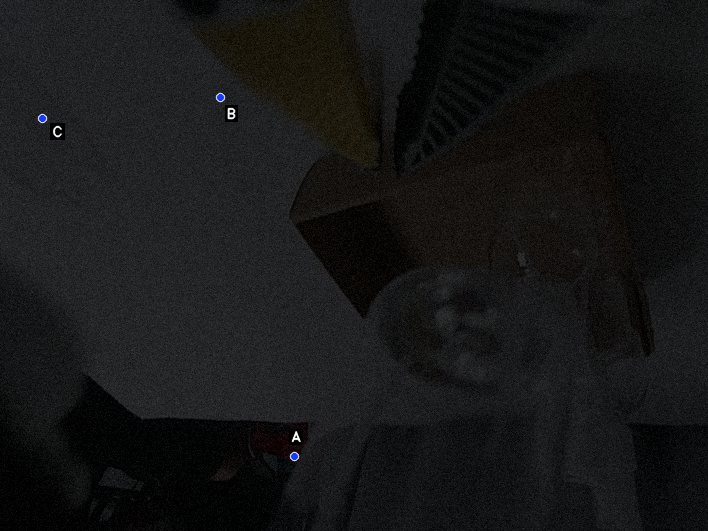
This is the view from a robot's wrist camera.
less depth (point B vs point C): point B
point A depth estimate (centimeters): 137.0
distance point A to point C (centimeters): 121.2
